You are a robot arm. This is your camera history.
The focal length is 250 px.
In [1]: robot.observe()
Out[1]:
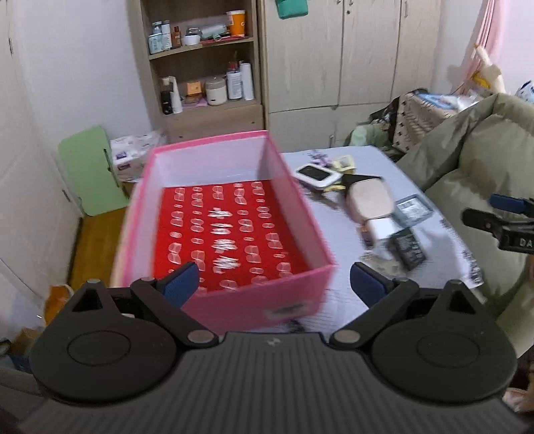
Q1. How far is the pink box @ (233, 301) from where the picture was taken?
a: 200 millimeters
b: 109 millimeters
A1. a: 200 millimeters

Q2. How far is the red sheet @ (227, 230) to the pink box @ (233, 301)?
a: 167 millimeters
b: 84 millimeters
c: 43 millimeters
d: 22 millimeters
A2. a: 167 millimeters

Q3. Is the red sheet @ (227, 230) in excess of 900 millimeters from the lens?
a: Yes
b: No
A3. b: No

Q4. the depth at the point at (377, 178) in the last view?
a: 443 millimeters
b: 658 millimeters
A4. a: 443 millimeters

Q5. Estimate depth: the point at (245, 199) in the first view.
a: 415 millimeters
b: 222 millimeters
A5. a: 415 millimeters

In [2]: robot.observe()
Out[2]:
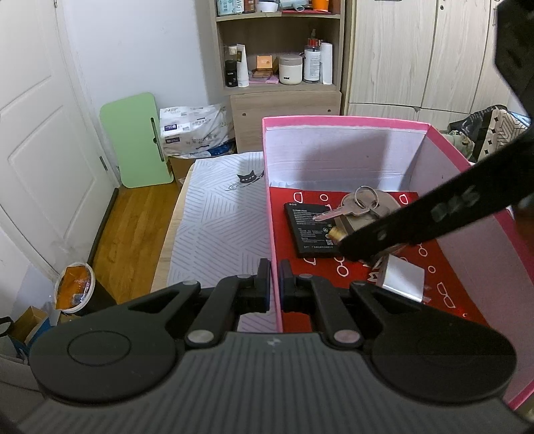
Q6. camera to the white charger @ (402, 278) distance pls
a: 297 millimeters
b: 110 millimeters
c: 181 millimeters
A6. c: 181 millimeters

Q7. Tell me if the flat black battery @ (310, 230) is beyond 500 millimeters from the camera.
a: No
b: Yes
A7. a: No

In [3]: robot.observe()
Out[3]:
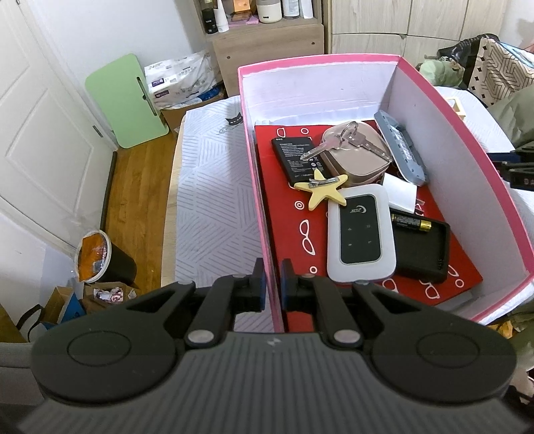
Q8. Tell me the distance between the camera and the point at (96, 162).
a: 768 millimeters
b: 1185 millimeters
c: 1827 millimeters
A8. b: 1185 millimeters

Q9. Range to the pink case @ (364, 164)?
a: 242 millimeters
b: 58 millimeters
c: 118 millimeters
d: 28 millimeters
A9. a: 242 millimeters

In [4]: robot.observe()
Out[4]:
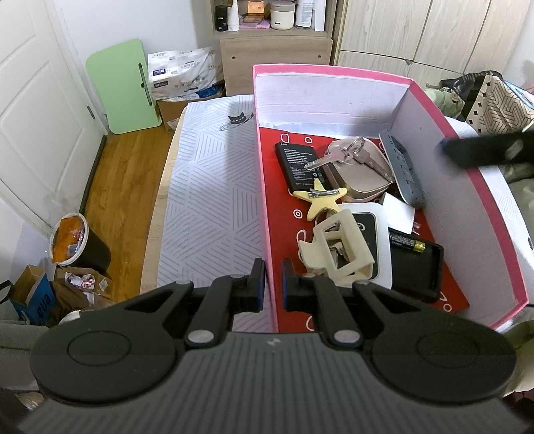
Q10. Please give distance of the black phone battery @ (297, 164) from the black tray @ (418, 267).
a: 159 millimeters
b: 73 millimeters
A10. a: 159 millimeters

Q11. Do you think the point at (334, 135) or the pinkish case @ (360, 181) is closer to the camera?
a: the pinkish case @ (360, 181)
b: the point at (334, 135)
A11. a: the pinkish case @ (360, 181)

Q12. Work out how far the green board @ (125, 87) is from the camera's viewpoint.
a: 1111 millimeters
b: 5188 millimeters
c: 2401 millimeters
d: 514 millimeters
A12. a: 1111 millimeters

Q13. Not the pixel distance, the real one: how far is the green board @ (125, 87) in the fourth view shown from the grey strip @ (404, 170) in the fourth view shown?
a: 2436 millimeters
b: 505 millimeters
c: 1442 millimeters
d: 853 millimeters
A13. c: 1442 millimeters

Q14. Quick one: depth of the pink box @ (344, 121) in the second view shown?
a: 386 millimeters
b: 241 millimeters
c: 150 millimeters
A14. b: 241 millimeters

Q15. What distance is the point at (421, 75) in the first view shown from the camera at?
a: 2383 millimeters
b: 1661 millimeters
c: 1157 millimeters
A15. c: 1157 millimeters

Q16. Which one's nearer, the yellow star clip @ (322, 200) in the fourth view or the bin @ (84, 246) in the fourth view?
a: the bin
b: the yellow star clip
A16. b: the yellow star clip

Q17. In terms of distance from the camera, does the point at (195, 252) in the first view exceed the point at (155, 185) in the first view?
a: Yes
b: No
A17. b: No

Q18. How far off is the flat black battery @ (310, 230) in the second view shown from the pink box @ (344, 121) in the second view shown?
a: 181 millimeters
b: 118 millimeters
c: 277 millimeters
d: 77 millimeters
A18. b: 118 millimeters

